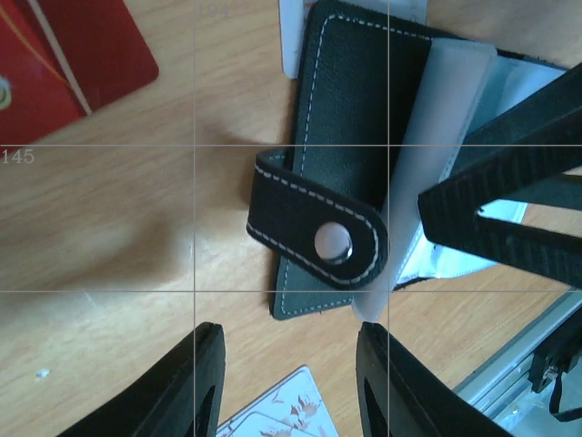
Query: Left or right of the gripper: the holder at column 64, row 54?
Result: left
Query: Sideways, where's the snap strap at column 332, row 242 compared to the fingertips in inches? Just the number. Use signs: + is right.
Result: 0.4
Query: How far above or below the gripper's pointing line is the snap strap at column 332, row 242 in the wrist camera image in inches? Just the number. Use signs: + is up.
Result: 1.3
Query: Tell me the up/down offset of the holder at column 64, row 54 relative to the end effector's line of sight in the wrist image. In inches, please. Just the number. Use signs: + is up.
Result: 2.8
